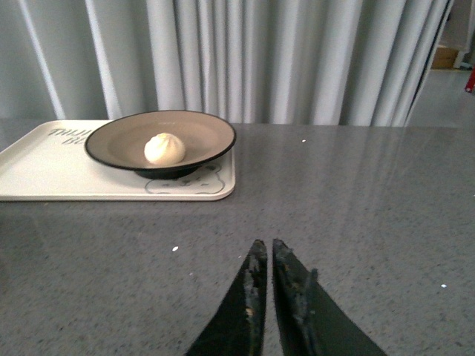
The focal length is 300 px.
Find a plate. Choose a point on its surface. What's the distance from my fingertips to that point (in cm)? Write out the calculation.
Where the fingertips would meet: at (260, 247), depth ≈ 10.0 cm
Plate: at (116, 144), depth ≈ 46.8 cm
Ahead = object depth - fingertip depth = 46.8 - 10.0 = 36.8 cm
Right of the fingertips ≈ -20.1 cm
Down from the fingertips ≈ -8.1 cm
Total distance = √(ahead² + right² + down²) = √(36.8² + (-20.1)² + (-8.1)²) = 42.7 cm
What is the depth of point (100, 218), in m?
0.37
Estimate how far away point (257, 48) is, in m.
0.57
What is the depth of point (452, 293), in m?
0.28
